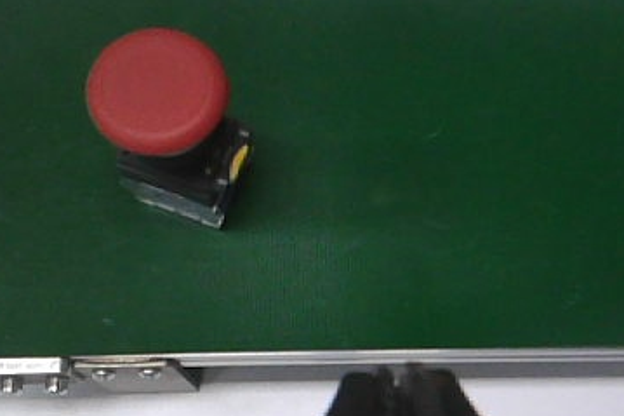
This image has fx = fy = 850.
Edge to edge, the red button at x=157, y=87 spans 38 mm.
